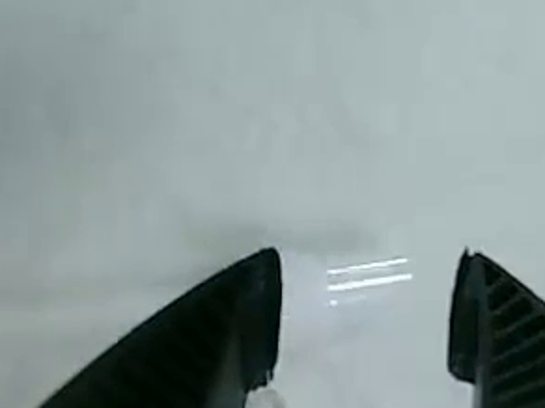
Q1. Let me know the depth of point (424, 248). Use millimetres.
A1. That's 226mm.

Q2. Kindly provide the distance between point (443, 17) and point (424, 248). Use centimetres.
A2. I get 6.6cm.

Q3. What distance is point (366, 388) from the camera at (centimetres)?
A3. Looks like 21.8cm.

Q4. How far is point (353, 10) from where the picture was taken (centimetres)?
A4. It's 23.0cm away.

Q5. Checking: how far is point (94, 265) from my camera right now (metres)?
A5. Close to 0.208m.

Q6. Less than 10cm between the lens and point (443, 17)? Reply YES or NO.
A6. NO

